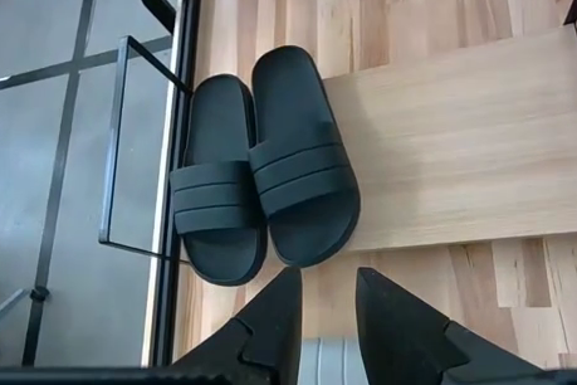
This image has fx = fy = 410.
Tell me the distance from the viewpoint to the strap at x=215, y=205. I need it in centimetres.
around 40.5 cm
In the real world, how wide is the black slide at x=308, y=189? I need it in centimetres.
around 8.9 cm
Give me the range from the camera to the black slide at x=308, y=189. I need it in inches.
around 15.0 in
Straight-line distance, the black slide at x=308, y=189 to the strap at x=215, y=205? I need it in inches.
around 3.8 in
